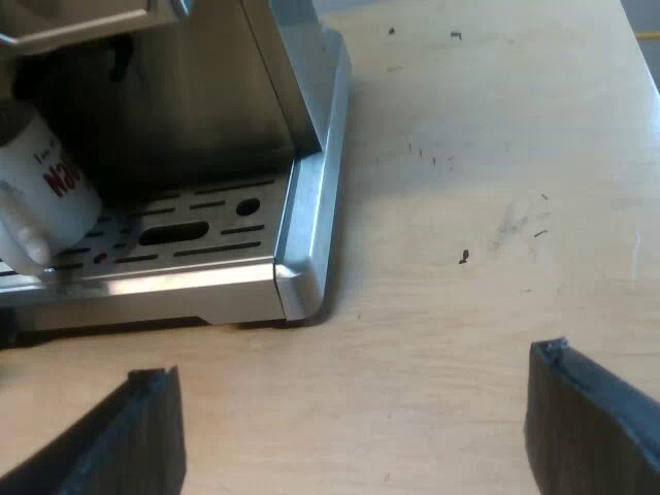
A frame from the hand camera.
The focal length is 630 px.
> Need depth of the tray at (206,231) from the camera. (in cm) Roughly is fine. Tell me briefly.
Roughly 47 cm.
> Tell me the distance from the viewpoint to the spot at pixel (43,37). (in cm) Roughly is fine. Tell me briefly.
Approximately 32 cm.
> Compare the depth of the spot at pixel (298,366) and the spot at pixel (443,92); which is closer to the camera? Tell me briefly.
The nearer one is the spot at pixel (298,366).
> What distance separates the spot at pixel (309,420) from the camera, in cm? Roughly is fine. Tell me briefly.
40 cm or so.
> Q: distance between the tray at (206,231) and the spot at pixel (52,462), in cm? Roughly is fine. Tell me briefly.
Roughly 40 cm.
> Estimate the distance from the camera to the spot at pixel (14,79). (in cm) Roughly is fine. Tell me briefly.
About 41 cm from the camera.
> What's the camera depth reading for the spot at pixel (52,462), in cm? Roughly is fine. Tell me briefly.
It's roughly 8 cm from the lens.
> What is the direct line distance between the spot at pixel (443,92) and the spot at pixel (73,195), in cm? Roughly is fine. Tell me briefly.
I'd say 34 cm.
